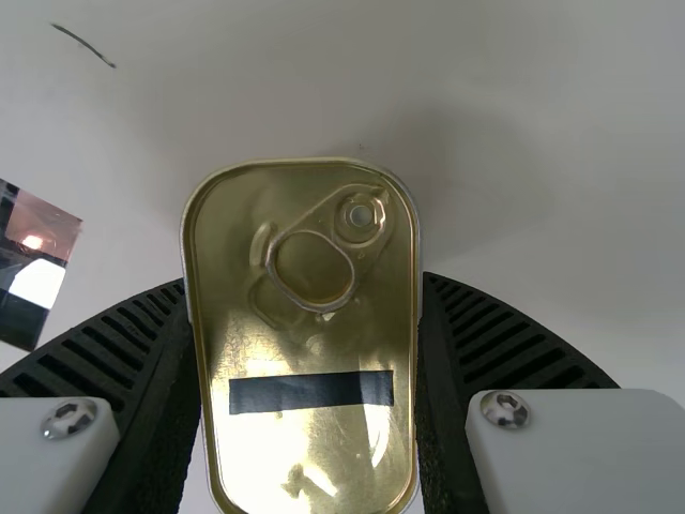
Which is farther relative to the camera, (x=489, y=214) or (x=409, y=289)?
(x=489, y=214)

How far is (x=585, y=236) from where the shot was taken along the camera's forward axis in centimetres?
15.6

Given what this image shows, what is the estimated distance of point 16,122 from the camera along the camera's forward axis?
0.145 metres

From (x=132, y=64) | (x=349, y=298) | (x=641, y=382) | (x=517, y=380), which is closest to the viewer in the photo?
(x=517, y=380)

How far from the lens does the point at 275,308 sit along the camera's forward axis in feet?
0.322

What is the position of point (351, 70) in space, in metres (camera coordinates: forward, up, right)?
(0.142, 0.063, 0.003)

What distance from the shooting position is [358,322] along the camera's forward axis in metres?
0.100

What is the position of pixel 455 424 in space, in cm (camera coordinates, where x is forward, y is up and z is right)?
(6.7, -2.7, 1.8)

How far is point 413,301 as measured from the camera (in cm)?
10.0

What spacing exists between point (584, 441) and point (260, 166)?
0.258 ft

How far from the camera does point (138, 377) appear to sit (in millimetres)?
79

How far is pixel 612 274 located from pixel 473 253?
2.17 inches

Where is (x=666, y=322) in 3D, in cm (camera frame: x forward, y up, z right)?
(16.4, -2.6, 12.7)

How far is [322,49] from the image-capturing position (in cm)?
14.1

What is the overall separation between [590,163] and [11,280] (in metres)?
0.219

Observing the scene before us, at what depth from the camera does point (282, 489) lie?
0.335ft

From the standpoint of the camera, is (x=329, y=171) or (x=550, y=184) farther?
(x=550, y=184)

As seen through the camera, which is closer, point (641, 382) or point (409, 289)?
point (409, 289)

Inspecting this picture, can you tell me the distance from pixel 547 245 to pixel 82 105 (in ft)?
0.570

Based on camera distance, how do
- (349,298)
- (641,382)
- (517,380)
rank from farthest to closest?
1. (641,382)
2. (349,298)
3. (517,380)

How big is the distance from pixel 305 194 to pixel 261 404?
0.166 feet

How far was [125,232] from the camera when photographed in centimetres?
15.3

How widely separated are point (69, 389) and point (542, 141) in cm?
15.4
